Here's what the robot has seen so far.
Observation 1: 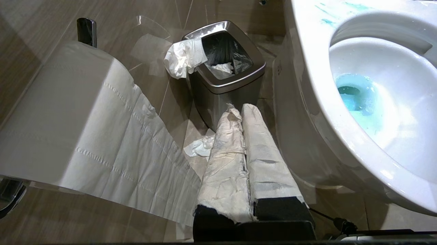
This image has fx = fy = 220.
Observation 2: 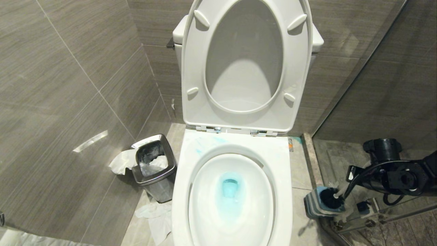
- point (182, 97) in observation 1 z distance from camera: 0.735 m
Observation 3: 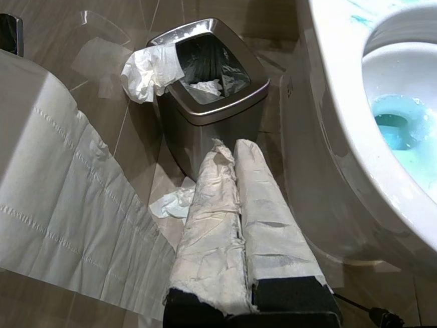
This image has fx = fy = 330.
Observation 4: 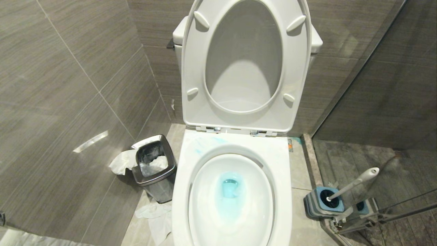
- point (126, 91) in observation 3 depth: 0.567 m
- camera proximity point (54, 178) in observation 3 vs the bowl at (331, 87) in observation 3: point (54, 178) in observation 3
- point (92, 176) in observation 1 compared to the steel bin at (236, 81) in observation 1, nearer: point (92, 176) in observation 1
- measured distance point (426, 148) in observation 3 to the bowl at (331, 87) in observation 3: 0.280 m
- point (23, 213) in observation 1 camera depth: 0.210 m
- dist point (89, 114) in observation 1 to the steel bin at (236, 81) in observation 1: 0.428 m
